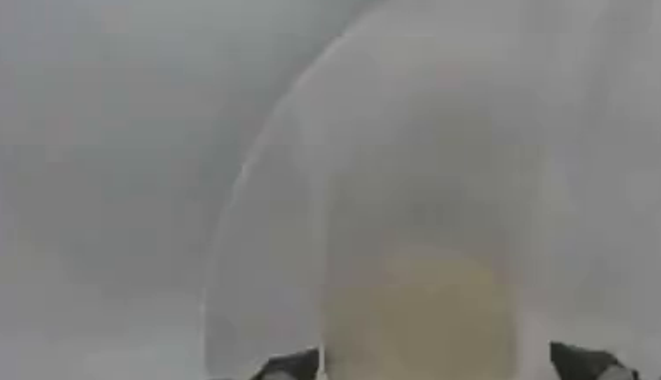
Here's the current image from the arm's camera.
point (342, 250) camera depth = 23 cm.
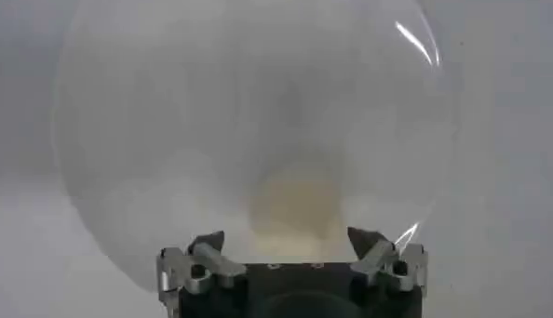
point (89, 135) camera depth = 21 cm.
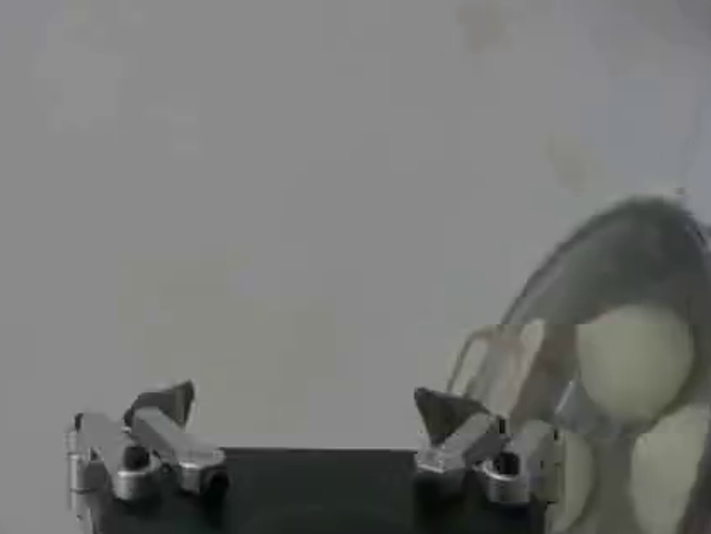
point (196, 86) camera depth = 70 cm.
